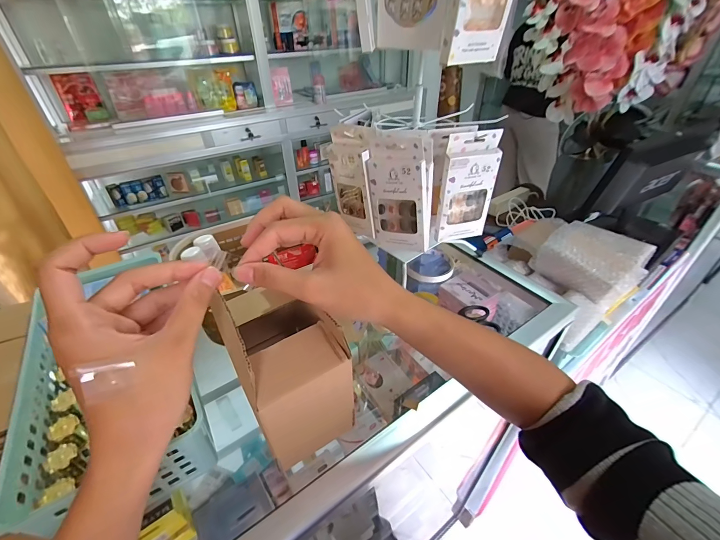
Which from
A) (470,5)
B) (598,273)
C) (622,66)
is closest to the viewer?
(470,5)

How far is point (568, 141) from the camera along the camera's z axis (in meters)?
0.979

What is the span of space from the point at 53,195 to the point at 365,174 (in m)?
1.187

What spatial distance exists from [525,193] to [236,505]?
1262 mm

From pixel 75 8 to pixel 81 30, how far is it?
0.085m

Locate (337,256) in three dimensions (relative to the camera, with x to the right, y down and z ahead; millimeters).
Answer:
(-16, -9, 228)

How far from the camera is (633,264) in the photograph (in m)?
0.623

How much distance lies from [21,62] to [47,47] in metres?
0.112

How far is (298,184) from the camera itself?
5.872 feet

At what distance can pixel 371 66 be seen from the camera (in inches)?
82.65

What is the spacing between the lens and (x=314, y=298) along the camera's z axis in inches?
8.87

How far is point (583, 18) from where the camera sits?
801 mm

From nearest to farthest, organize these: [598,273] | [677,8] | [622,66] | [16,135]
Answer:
[598,273]
[677,8]
[622,66]
[16,135]

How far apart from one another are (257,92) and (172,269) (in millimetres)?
1768

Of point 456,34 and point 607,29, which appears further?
point 607,29

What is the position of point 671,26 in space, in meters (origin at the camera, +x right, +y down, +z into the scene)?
(0.741, -0.578, 0.779)

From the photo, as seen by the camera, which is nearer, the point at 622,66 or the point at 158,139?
the point at 622,66

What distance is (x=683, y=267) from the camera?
91.4cm

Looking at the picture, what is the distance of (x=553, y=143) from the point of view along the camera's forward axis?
2.033 m

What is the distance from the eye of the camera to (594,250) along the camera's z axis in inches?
25.57

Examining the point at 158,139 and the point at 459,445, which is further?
the point at 158,139

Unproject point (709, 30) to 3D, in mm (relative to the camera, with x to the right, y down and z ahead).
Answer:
(915, -629, 859)
